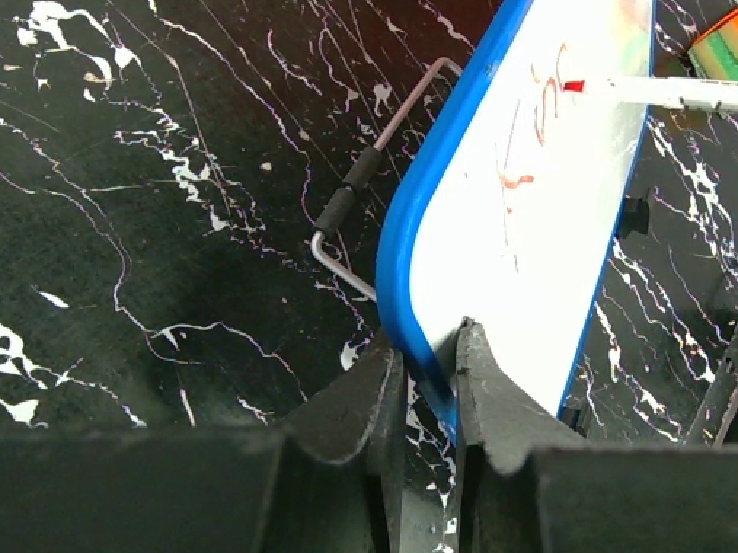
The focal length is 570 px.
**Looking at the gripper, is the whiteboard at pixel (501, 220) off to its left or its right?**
right

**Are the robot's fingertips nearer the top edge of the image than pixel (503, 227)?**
no

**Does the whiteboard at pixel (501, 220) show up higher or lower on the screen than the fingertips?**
higher

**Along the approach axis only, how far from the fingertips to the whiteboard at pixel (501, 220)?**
2.7 cm

